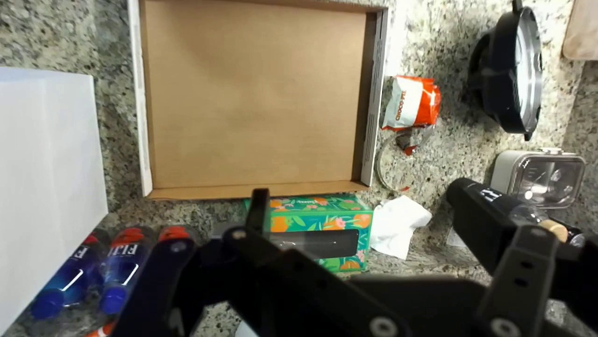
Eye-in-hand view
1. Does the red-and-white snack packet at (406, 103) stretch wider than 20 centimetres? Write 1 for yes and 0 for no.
0
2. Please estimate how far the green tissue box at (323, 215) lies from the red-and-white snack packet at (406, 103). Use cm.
Somewhere around 25.1 centimetres.
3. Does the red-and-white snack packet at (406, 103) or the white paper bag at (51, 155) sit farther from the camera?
It would be the red-and-white snack packet.
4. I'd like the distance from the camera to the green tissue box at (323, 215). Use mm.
About 586 millimetres.
